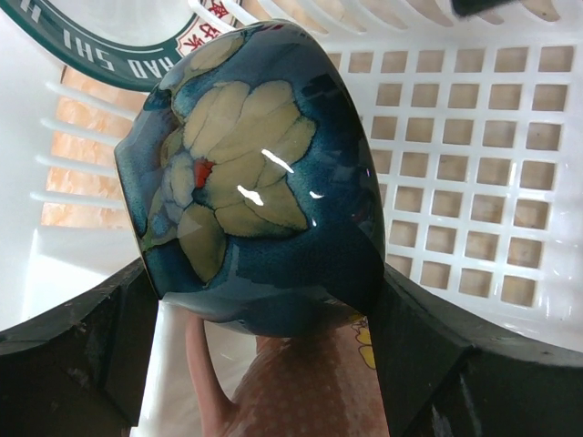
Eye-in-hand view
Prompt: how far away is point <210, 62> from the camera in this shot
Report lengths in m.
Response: 0.115

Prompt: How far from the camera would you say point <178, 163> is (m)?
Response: 0.108

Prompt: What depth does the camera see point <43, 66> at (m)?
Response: 0.194

